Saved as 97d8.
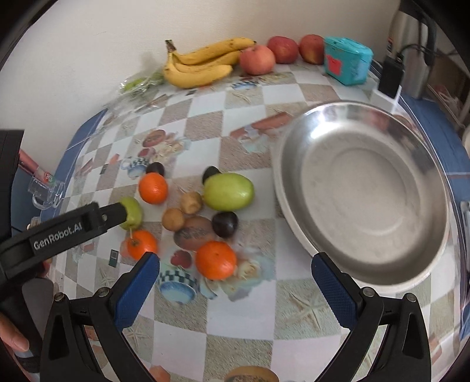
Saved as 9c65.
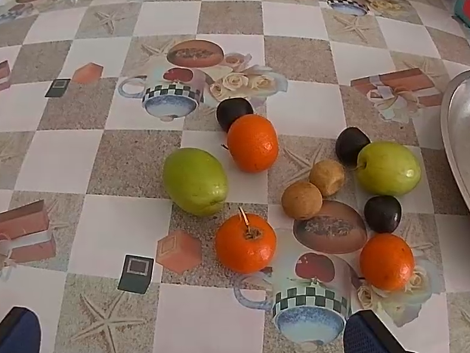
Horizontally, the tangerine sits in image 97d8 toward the left.
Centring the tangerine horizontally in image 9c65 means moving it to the left.
